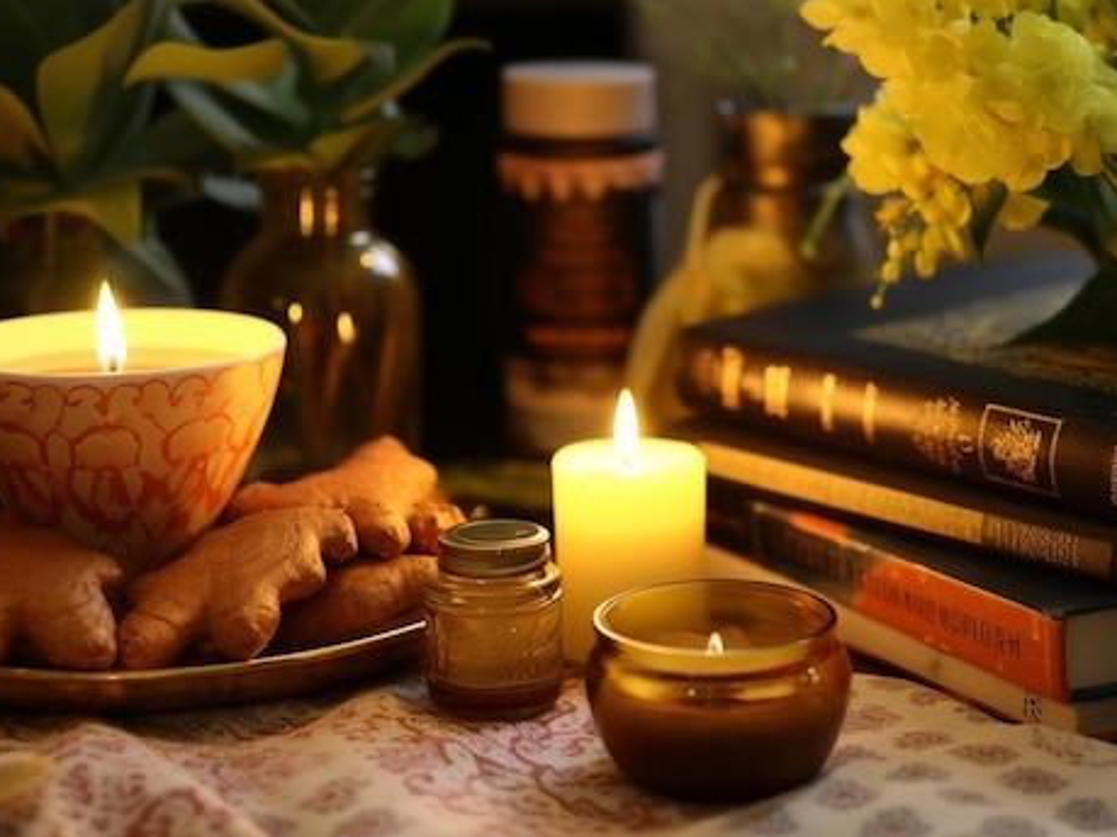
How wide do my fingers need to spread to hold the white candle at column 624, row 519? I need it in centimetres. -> About 5.4 cm.
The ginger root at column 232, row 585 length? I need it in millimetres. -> About 83 mm.
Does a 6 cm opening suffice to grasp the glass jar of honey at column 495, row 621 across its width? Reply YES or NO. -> YES.
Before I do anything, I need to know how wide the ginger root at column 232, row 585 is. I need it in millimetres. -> About 40 mm.
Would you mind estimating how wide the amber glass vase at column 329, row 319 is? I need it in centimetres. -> About 7.3 cm.
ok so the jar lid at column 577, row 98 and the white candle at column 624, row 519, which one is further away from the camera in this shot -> The jar lid.
